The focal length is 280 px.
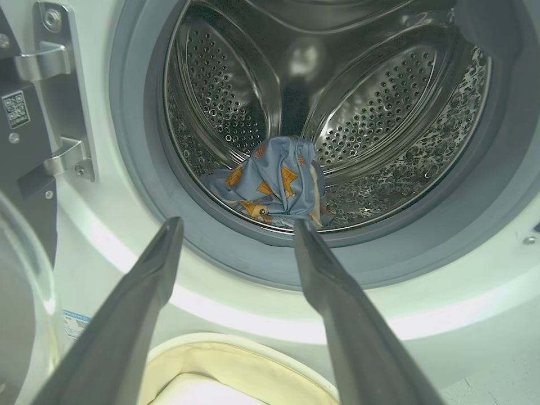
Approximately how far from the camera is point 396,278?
28.6 centimetres

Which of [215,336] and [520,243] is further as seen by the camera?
[215,336]

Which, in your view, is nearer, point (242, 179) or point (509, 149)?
point (509, 149)

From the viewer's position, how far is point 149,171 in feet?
0.736

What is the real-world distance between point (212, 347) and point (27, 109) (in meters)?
0.329

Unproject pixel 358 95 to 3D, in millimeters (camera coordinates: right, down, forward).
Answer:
(152, -182, 476)

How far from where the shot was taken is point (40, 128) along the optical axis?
0.167 meters

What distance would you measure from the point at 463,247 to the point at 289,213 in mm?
190

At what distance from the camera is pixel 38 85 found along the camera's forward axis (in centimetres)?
15.6

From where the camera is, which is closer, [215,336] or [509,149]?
[509,149]

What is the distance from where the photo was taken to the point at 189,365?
15.09 inches

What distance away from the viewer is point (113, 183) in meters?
0.231

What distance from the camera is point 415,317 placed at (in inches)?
12.39

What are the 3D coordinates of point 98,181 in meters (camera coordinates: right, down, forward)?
(-0.151, -0.018, 0.230)

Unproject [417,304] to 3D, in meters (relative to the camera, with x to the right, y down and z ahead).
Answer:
(0.159, 0.111, 0.308)

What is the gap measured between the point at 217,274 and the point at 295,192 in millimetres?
145

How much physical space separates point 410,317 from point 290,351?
15.2cm

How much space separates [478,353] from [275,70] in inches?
19.10

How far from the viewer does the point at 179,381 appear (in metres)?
0.388

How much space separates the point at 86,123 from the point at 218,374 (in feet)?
1.215

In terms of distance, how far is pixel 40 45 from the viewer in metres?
0.152
